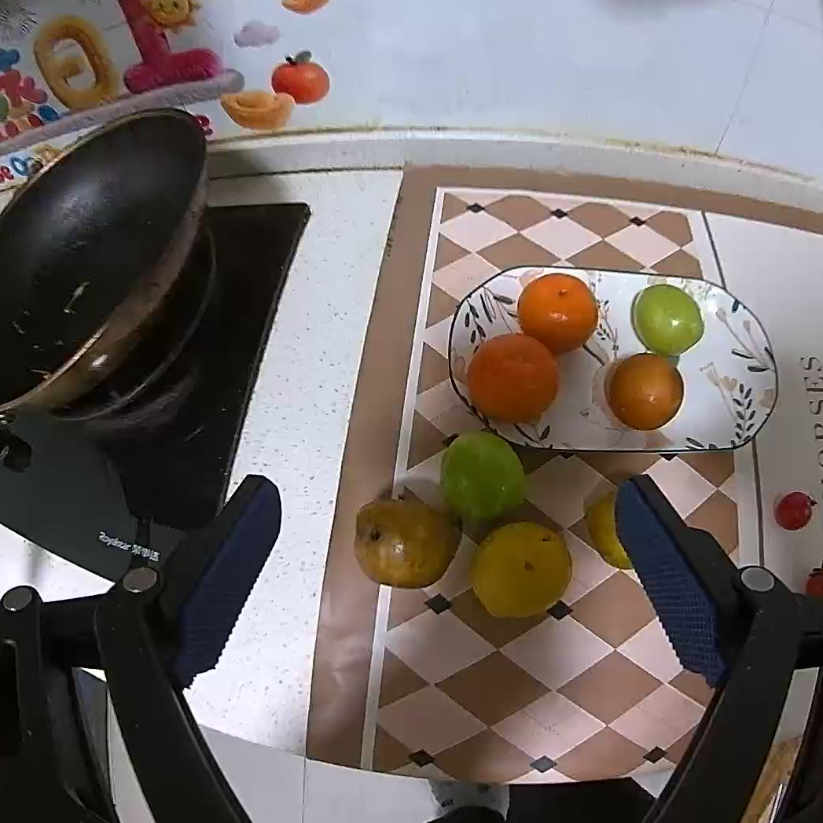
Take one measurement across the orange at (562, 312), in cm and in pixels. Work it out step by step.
Physical size: about 6.2 cm
Edge pixels: (524, 287), (593, 333)
Size in the image = sqrt((593 - 524)^2 + (333 - 287)^2) = 83 px
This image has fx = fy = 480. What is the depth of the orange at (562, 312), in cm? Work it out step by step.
Distance from the camera = focal length * physical size / size in the image = 480 * 6.2 / 83 = 35.9 cm
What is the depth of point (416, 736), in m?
0.247
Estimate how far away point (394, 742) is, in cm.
24.5
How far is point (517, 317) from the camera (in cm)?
39.3
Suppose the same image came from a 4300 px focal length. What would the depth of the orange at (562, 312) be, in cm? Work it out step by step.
Distance from the camera = focal length * physical size / size in the image = 4300 * 6.2 / 83 = 321.2 cm
